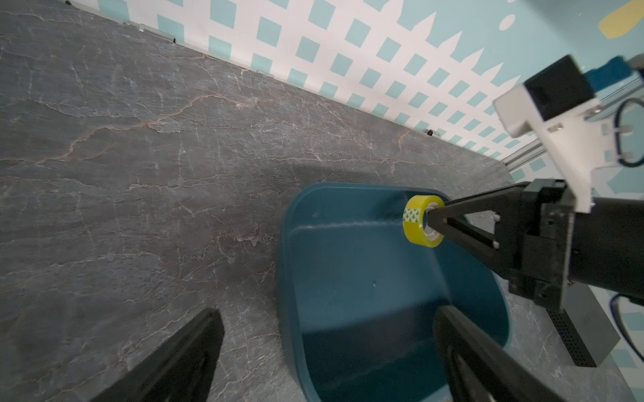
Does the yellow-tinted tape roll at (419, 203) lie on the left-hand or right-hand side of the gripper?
right
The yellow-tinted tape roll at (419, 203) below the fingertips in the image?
no
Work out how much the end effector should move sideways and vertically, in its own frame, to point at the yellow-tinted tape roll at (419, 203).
right by 98 mm / down by 23 mm
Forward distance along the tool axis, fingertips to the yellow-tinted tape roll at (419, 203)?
140 mm
